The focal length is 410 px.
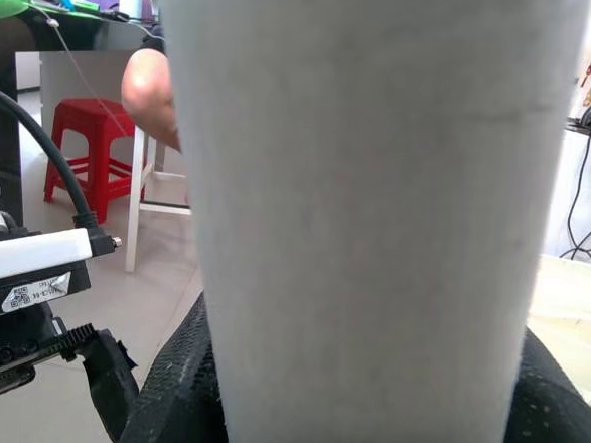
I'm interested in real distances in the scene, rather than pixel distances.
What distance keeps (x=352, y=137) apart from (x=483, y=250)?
0.075 ft

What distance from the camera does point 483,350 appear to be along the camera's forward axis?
0.195ft

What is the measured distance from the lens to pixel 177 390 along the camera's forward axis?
62mm

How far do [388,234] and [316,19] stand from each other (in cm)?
2.6

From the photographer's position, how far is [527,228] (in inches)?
2.15

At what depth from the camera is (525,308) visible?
0.062 metres

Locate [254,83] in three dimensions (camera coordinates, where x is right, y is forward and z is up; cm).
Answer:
(-0.5, 4.8, 1.6)

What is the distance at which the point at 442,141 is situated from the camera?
48 millimetres

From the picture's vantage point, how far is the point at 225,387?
0.061 m

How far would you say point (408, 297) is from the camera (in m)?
0.055

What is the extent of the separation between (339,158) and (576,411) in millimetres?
54

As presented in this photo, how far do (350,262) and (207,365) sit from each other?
30 millimetres

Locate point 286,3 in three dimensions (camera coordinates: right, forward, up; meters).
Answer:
(-0.001, 0.044, 0.024)

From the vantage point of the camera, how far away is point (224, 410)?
0.063 meters

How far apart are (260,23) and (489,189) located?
0.110 feet

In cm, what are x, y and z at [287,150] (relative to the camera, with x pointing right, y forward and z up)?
(-0.1, 5.0, 0.9)

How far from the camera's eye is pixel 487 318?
58 millimetres
